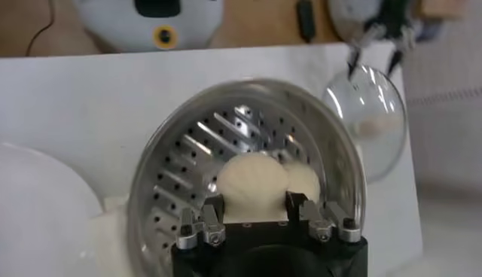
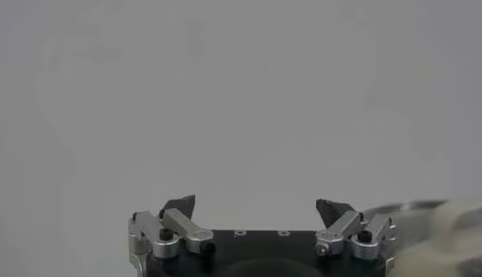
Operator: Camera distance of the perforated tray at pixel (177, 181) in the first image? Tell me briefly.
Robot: 12.5 in.
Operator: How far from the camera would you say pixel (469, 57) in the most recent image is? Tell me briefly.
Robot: I'd estimate 23.5 in.
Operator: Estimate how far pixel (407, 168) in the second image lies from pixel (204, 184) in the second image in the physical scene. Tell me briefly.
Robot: It comes to 16.1 in.
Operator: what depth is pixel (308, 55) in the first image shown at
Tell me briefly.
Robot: 22.3 in.
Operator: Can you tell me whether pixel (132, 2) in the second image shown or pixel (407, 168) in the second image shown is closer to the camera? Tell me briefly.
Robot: It's pixel (132, 2) in the second image shown.
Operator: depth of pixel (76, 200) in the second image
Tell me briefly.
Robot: Estimated at 20.0 in.
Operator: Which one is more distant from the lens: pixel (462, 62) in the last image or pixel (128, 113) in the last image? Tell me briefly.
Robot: It's pixel (462, 62) in the last image.
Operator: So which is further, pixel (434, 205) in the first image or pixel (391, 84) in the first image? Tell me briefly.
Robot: It would be pixel (434, 205) in the first image.
